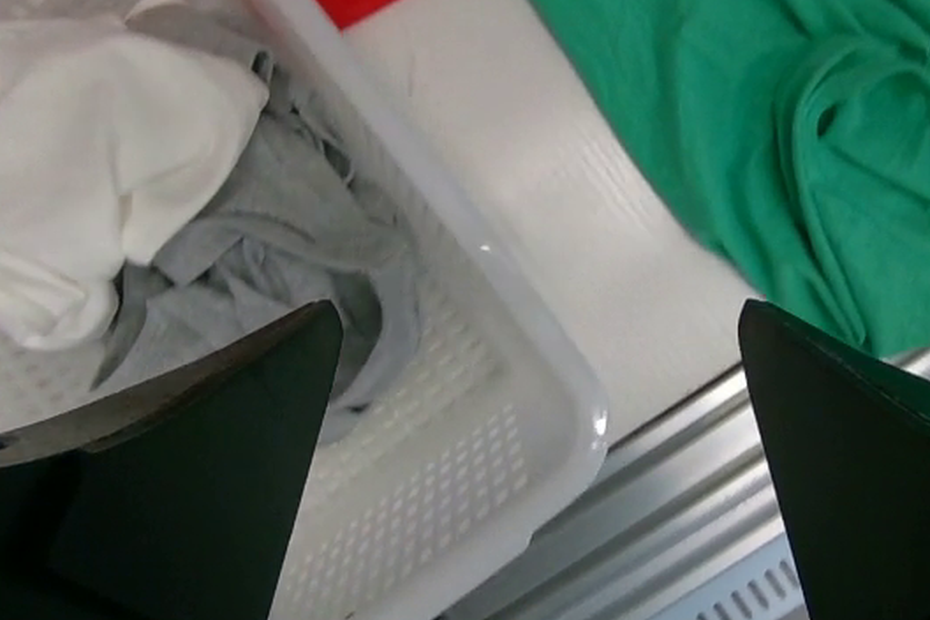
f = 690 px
which way do i move the gripper sideways to line up with the green cloth at (819, 11)?
1. right
2. left

1

To put the green cloth at (819, 11) where the grey garment at (296, 233) is, should it go right or left in the photo?
1. right
2. left

2

Judging by the image, which way, down or up, should the grey garment at (296, 233) go to reach the green cloth at (819, 11)?
1. down
2. up

2

If the camera-carrying gripper advances 200 mm, do the fingertips stop short of the point even with the grey garment at (296, 233)?
1. No
2. Yes

1

